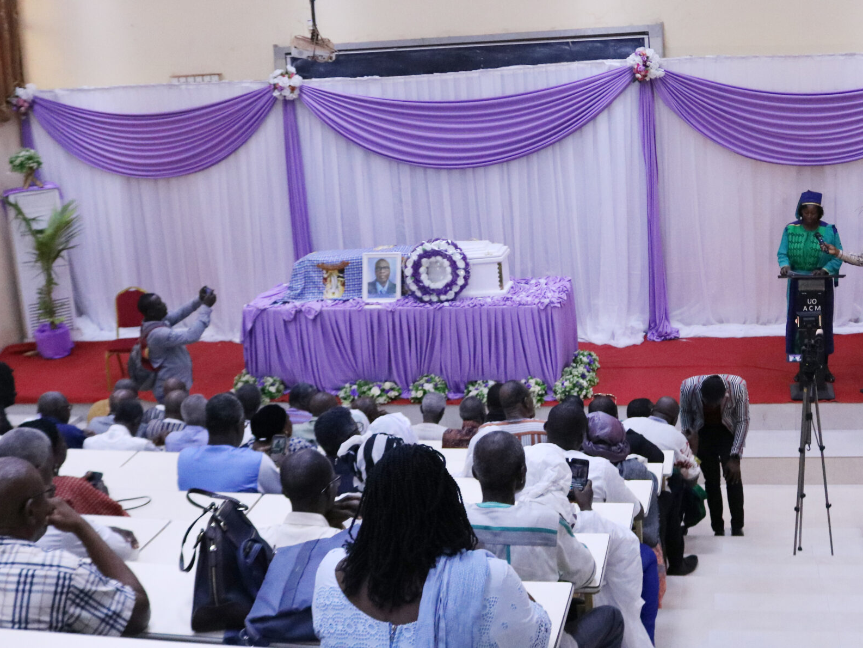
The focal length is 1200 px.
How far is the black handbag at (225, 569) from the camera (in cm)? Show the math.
Opposite edges: (226, 495), (229, 630)
True size parallel to the image plane ≈ 35.5 cm
Size in pixels = √((229 - 226)² + (630 - 495)²) = 135 px
Depth = focal length × true size / size in pixels = 1200 × 35.5 / 135 = 315.6 cm
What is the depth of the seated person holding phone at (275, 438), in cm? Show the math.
Opposite edges: (243, 446), (316, 446)
True size parallel to the image plane ≈ 30.6 cm
Size in pixels = 316 - 243 = 73 px
Depth = focal length × true size / size in pixels = 1200 × 30.6 / 73 = 503.0 cm
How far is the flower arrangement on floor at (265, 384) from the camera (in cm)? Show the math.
Opposite edges: (233, 380), (285, 393)
True size parallel to the image plane ≈ 39.1 cm
Size in pixels = √((285 - 233)² + (393 - 380)²) = 54 px
Depth = focal length × true size / size in pixels = 1200 × 39.1 / 54 = 868.9 cm
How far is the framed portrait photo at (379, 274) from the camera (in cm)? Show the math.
Opposite edges: (381, 252), (381, 302)
True size parallel to the image plane ≈ 37.0 cm
Size in pixels = 302 - 252 = 50 px
Depth = focal length × true size / size in pixels = 1200 × 37.0 / 50 = 888.0 cm
